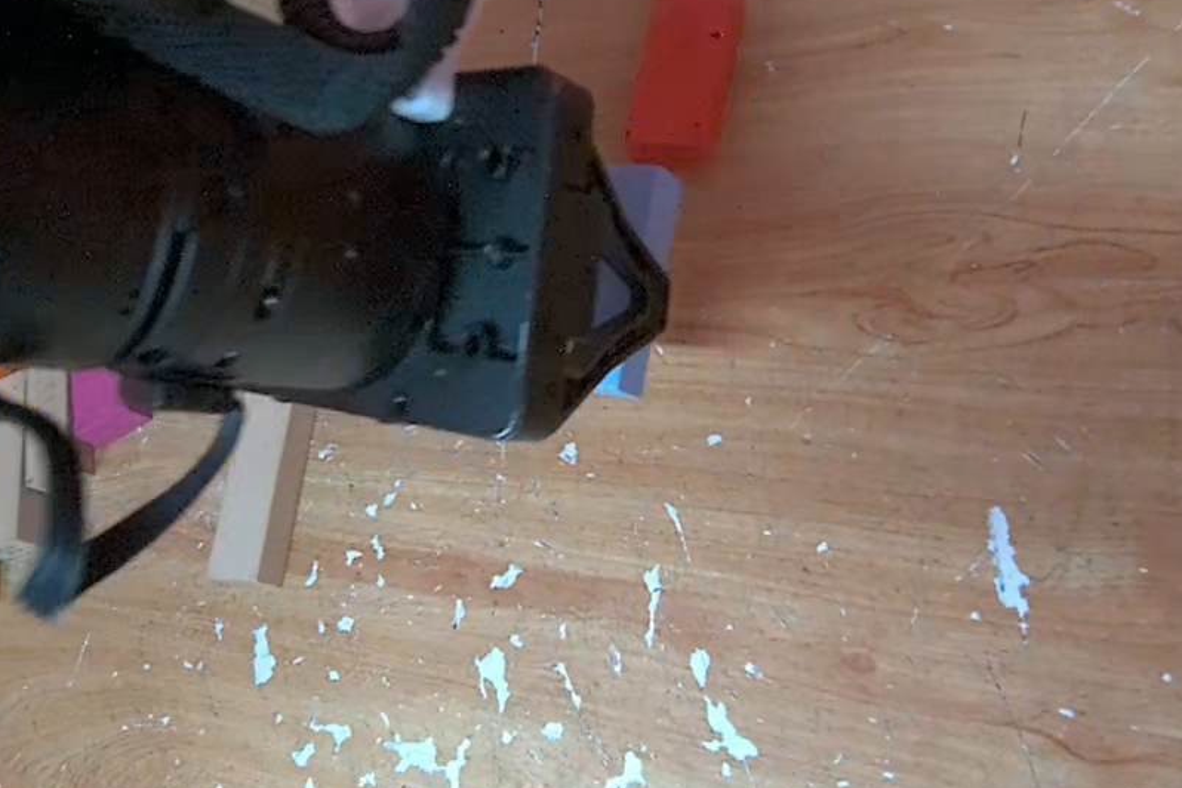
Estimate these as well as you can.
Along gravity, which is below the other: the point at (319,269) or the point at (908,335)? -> point at (908,335)
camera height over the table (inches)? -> 11.8
